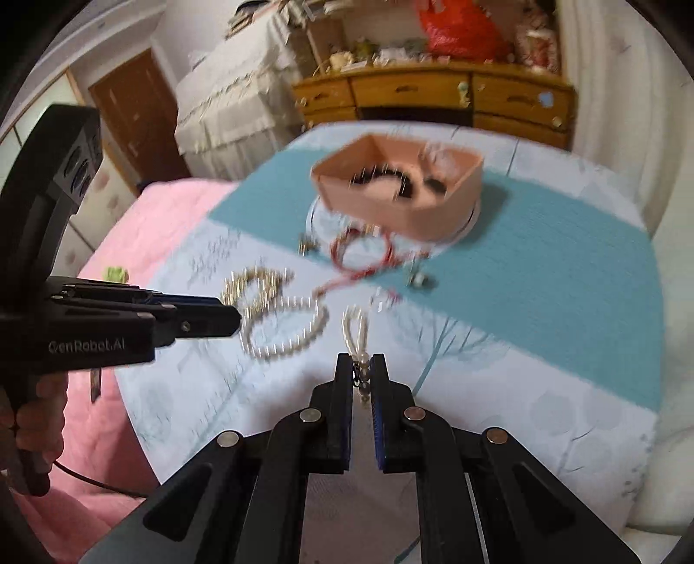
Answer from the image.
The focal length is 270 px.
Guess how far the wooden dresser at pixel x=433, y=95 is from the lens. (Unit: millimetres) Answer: I'd say 747 millimetres.
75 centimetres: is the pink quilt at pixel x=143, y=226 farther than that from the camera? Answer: Yes.
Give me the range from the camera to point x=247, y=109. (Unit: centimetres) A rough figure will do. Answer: 110 centimetres, roughly.
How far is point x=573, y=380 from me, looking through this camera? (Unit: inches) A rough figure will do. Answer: It's roughly 6 inches from the lens.
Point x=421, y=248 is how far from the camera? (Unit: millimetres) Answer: Its depth is about 249 millimetres.
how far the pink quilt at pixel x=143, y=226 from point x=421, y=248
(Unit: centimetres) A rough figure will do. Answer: ~134 centimetres
